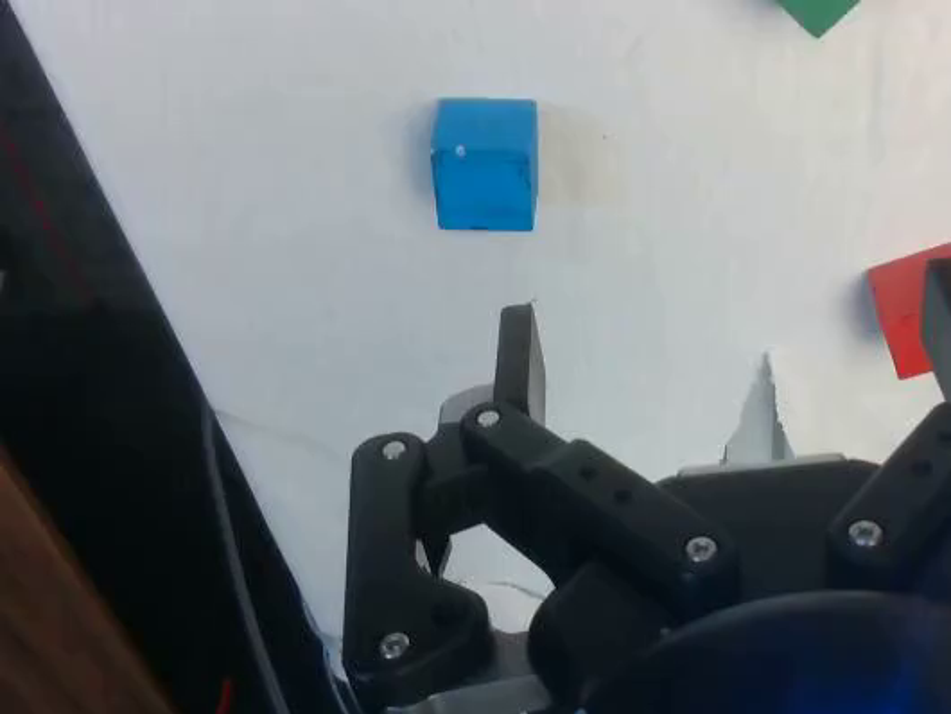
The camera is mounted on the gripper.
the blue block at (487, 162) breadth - 53 mm
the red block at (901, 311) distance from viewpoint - 621 mm
